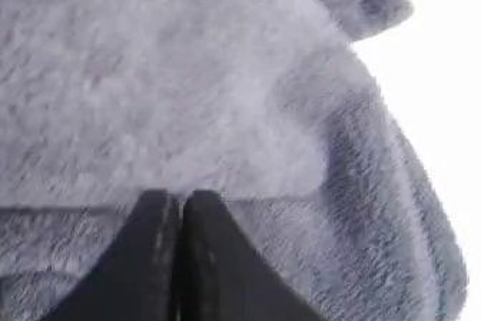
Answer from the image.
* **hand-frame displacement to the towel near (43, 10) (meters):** left: 0.027, up: 0.037, forward: 0.039
